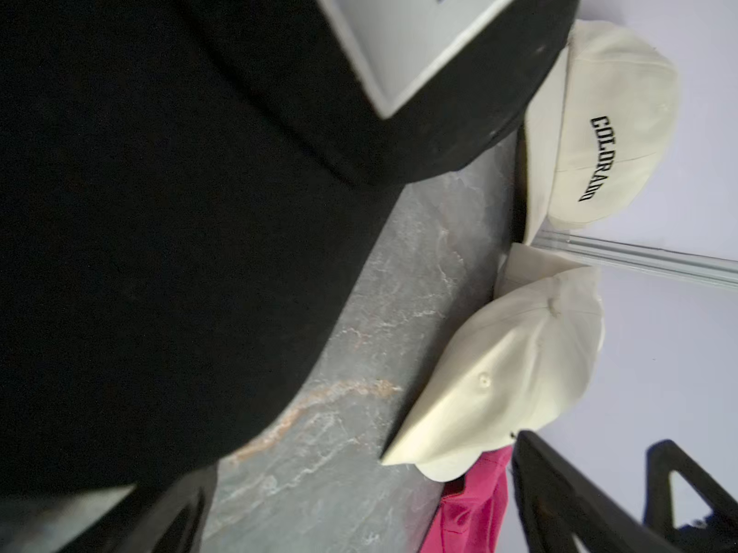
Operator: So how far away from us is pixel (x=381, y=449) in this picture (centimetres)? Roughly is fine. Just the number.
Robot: 21
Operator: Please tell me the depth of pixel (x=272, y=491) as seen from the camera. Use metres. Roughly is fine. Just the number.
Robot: 0.14
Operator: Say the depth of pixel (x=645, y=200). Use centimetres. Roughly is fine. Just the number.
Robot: 56
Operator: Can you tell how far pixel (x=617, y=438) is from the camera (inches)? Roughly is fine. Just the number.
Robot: 22
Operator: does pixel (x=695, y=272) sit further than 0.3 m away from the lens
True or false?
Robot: True
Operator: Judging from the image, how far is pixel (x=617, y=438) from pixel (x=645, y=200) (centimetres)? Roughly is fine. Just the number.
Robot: 39
